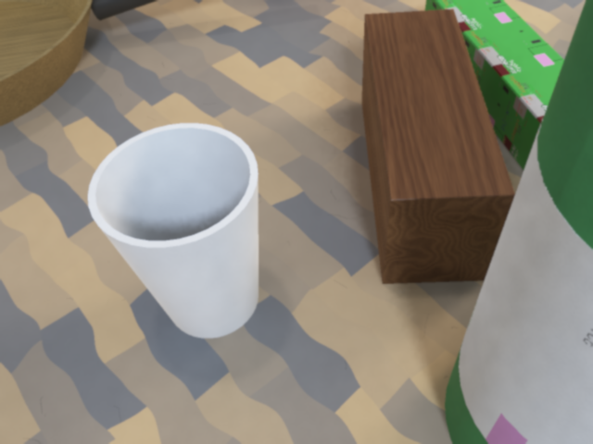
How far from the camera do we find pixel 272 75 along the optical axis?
1.364 ft

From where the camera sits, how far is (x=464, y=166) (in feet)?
0.83

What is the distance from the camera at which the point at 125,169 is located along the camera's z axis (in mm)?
244

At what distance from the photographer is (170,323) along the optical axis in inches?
11.33

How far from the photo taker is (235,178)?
25.4 centimetres

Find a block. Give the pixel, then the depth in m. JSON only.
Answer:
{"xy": [430, 151], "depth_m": 0.259}

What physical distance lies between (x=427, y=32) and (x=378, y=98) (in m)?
0.07

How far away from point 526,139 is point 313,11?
0.23m

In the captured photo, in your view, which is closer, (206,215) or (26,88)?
(206,215)

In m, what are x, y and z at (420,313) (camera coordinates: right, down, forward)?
(0.063, 0.046, 0.282)

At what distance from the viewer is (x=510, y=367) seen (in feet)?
0.54

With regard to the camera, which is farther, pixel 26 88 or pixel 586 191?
pixel 26 88

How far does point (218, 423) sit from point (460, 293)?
0.14 m

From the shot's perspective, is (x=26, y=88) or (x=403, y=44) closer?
(x=403, y=44)

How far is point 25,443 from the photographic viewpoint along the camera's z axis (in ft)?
0.83

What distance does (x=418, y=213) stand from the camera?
0.25m

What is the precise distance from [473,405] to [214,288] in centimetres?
11.3

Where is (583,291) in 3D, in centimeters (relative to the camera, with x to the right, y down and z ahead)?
(6.3, 1.5, 12.2)
